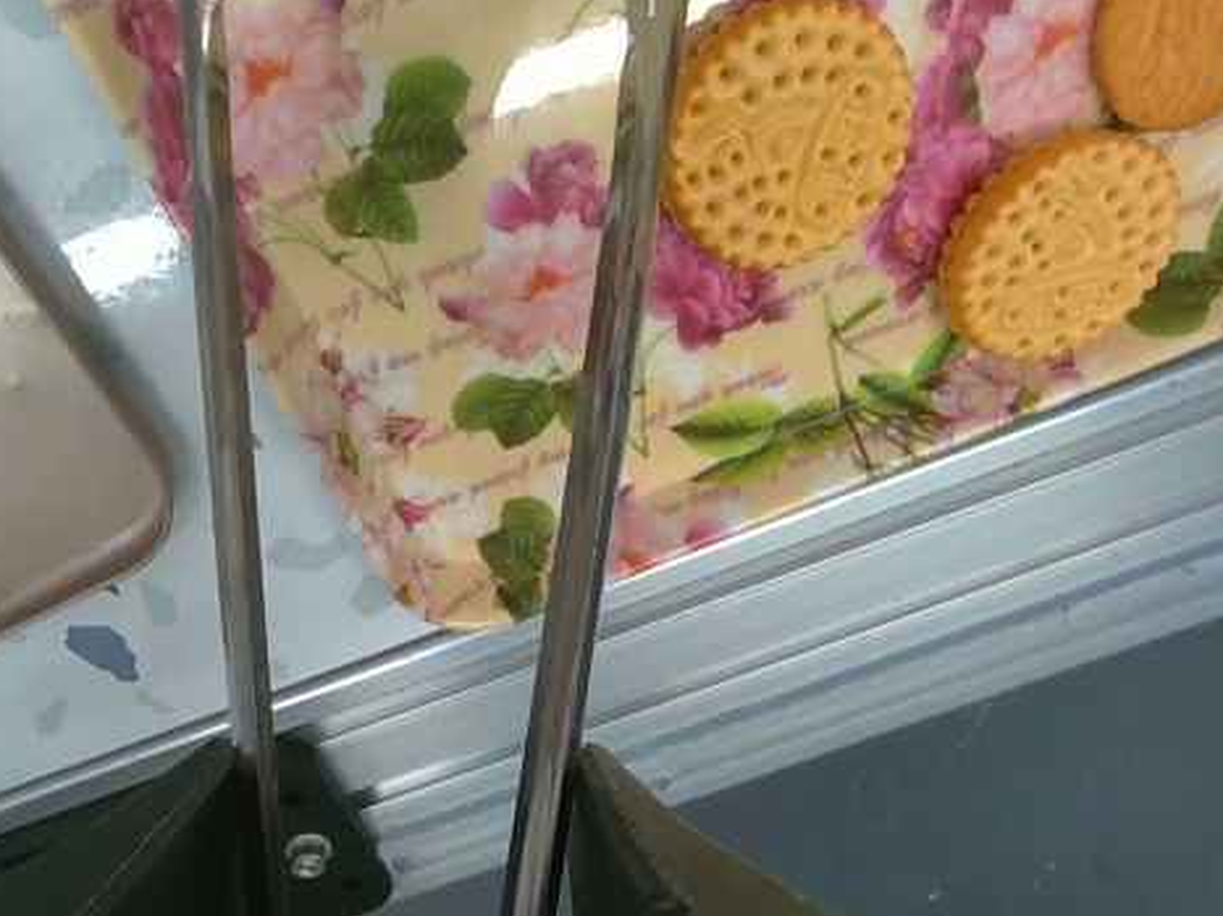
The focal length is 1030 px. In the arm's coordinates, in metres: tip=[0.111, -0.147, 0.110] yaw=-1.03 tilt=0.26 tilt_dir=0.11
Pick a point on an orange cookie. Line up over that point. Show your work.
Orange cookie: at (1056, 250)
Spot straight below the gripper: (374, 458)
Offset right in the image ≈ 0.141 m
Offset up in the image ≈ 0.045 m
Image right, in the arm's axes = (cos(yaw), sin(yaw)) = (cos(-1.03), sin(-1.03)) = (0.515, -0.857)
Image up, in the arm's axes = (-sin(yaw), cos(yaw)) = (0.857, 0.515)
Move = offset right × image right + offset up × image up = 0.141 × (0.515, -0.857) + 0.045 × (0.857, 0.515) = (0.111, -0.098) m
Target = tip + move = (0.111, -0.147) + (0.111, -0.098) = (0.222, -0.245) m
Distance to move = √(0.111² + (-0.098)²) = 0.148 m
Already lined up (within 0.02 m)? 0.148 ≥ 0.02, so no
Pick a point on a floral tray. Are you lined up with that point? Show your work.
Floral tray: at (421, 95)
Spot straight below the gripper: (374, 458)
Offset right in the image ≈ 0.012 m
Offset up in the image ≈ 0.074 m
Image right, in the arm's axes = (cos(yaw), sin(yaw)) = (cos(-1.03), sin(-1.03)) = (0.515, -0.857)
Image up, in the arm's axes = (-sin(yaw), cos(yaw)) = (0.857, 0.515)
Move = offset right × image right + offset up × image up = 0.012 × (0.515, -0.857) + 0.074 × (0.857, 0.515) = (0.070, 0.028) m
Target = tip + move = (0.111, -0.147) + (0.070, 0.028) = (0.181, -0.119) m
Distance to move = √(0.070² + 0.028²) = 0.075 m
Lined up (within 0.02 m)? 0.075 ≥ 0.02, so no
